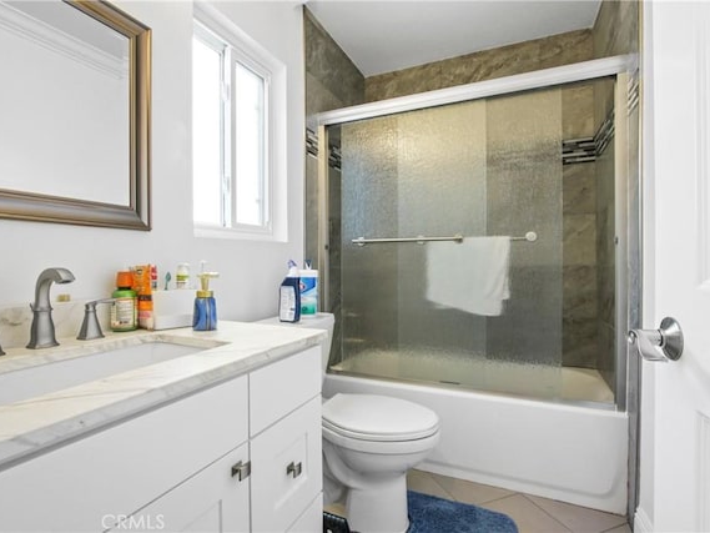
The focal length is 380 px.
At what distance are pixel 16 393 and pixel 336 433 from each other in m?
0.89

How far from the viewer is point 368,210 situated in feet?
6.85

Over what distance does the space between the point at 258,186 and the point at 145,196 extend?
2.38 ft

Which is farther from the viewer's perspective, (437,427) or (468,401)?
(468,401)

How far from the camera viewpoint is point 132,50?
3.70 feet

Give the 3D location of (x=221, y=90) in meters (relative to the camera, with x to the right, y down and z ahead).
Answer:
(-0.57, -0.75, 1.62)

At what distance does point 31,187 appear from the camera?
2.96 feet

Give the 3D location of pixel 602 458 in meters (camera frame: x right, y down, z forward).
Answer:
(0.96, 0.74, 1.47)

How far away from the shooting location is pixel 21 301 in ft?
2.87

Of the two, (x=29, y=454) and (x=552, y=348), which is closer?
(x=29, y=454)

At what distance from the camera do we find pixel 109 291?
1064 millimetres

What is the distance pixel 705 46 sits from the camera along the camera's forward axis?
0.48m

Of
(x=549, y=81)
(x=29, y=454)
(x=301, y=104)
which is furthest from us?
(x=301, y=104)

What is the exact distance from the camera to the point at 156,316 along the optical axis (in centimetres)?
106

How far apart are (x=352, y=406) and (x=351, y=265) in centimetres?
86

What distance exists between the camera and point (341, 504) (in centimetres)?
152

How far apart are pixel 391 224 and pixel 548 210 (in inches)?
29.6

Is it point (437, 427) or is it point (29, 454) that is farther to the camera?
point (437, 427)

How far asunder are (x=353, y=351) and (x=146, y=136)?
143cm

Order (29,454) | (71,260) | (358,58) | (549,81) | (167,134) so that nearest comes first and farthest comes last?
(29,454) < (71,260) < (167,134) < (549,81) < (358,58)

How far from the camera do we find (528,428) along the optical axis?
1.58 m

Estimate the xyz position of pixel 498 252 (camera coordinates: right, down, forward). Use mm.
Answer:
(683, -65, 1808)

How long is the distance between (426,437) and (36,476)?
3.54 ft
